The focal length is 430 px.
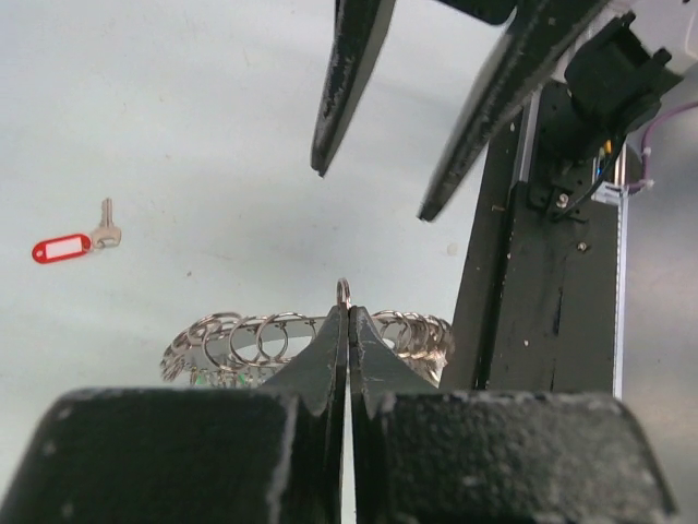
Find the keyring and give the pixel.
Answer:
(295, 332)

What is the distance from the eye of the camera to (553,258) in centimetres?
44.2

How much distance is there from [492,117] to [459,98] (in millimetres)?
453

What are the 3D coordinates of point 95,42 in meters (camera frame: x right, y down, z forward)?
(-0.295, -0.256, 0.484)

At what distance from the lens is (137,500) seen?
30mm

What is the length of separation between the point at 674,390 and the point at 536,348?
141mm

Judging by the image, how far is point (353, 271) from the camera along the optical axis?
1.359 ft

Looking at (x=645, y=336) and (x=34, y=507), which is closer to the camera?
(x=34, y=507)

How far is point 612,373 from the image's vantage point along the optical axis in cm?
40.0

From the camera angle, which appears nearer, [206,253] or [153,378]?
[153,378]

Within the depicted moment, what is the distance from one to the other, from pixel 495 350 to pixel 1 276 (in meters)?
0.446

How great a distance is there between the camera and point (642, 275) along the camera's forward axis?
450 millimetres

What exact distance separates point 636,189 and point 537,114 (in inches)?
5.72

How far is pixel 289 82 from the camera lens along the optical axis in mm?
497

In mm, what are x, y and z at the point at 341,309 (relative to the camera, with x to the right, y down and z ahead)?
(-4, 15, 145)

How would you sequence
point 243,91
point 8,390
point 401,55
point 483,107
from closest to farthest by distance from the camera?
1. point 483,107
2. point 8,390
3. point 243,91
4. point 401,55

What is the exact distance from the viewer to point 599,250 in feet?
1.484

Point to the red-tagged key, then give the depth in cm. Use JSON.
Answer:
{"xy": [71, 246], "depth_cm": 38.7}

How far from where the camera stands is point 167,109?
0.461 meters
